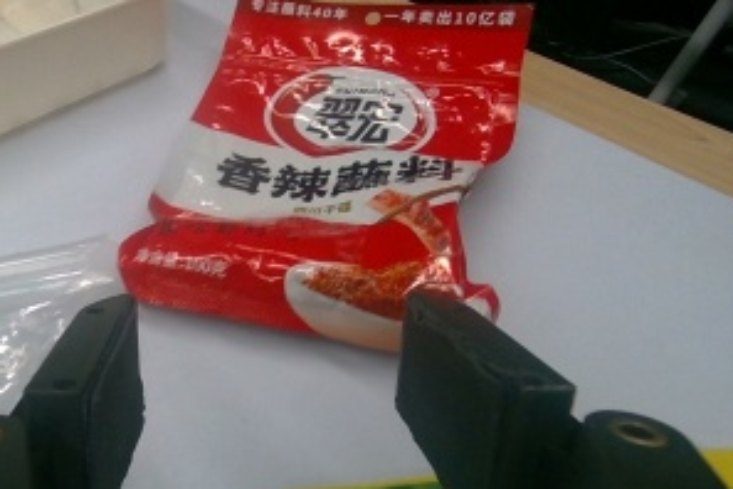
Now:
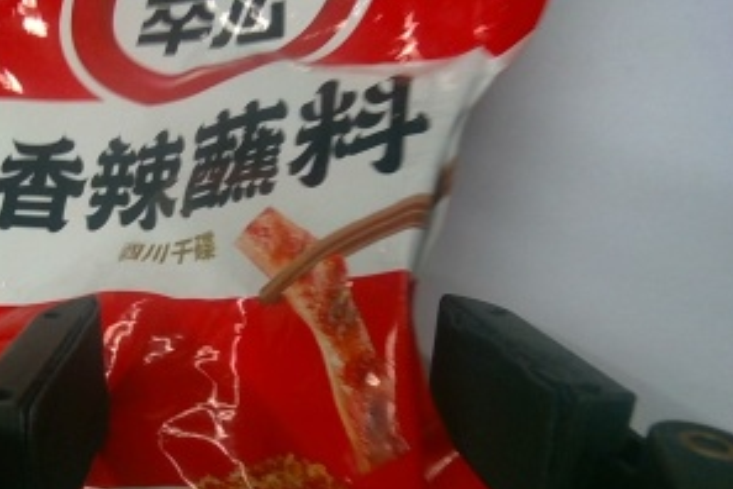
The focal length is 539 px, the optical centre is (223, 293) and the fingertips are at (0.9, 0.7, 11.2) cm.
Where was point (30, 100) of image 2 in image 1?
[243, 138]
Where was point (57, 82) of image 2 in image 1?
[259, 135]
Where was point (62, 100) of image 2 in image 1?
[261, 143]
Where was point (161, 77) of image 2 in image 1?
[318, 146]
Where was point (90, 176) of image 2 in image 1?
[273, 176]
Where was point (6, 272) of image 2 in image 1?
[222, 204]
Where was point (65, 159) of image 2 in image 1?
[260, 166]
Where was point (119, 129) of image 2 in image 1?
[292, 161]
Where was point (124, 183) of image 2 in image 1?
[293, 182]
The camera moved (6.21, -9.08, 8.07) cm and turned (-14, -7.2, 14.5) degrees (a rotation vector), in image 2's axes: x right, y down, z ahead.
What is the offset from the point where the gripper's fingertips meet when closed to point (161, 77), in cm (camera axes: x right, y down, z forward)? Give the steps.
Match in image 1: (318, 146)
Lens distortion: small
Corrected for the turn = (318, 146) rotated by (14, 7.2, -14.5) degrees = (340, -47)
Disparity in x = 340 − 161 = 179 px
Pixels from centre = 340 − 223 = 117 px
Depth = (focal length × move right − pixels from centre × move ahead) ÷ disparity = (539 × 6.21 − 117 × 8.07) ÷ 179 = (3347.19 − 944.19) ÷ 179 = 2403 ÷ 179 = 13.4 cm
Right of the camera = (x − centre x) × depth ÷ focal length = (161 − 223) × 13.4 ÷ 539 = -1.5 cm
Down from the camera = (y − centre y) × depth ÷ focal length = (77 − 293) × 13.4 ÷ 539 = -5.4 cm
From the fingertips = (right, down, depth) − fingertips = (-1.5, -5.4, 13.4) − (0.9, 0.7, 11.2) = (-2.4, -6.1, 2.2) cm
Between the fingers? no
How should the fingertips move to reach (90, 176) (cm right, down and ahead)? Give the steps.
Match in image 1: (273, 176)
Lens distortion: small
Corrected for the turn = (273, 176) rotated by (14, 7.2, -14.5) degrees = (297, 6)
Disparity in x = 297 − 90 = 207 px
Pixels from centre = 297 − 223 = 74 px
Depth = (focal length × move right − pixels from centre × move ahead) ÷ disparity = (539 × 6.21 − 74 × 8.07) ÷ 207 = (3347.19 − 597.18) ÷ 207 = 2750.01 ÷ 207 = 13.3 cm
Right of the camera = (x − centre x) × depth ÷ focal length = (90 − 223) × 13.3 ÷ 539 = -3.3 cm
Down from the camera = (y − centre y) × depth ÷ focal length = (176 − 293) × 13.3 ÷ 539 = -2.9 cm
From the fingertips = (right, down, depth) − fingertips = (-3.3, -2.9, 13.3) − (0.9, 0.7, 11.2) = (-4.2, -3.6, 2.1) cm
Between the fingers? no
